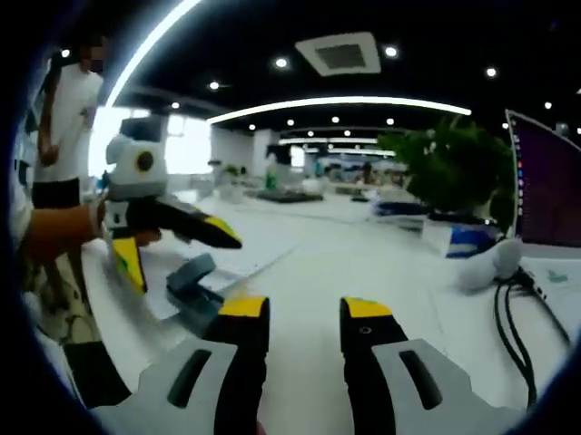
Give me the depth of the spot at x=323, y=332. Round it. 0.12 meters.
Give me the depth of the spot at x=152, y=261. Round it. 0.19 meters.
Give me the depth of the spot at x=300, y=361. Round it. 0.09 meters.
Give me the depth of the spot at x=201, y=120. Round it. 4.42 meters.
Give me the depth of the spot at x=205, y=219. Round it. 0.18 meters.
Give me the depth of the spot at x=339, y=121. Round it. 5.16 meters.
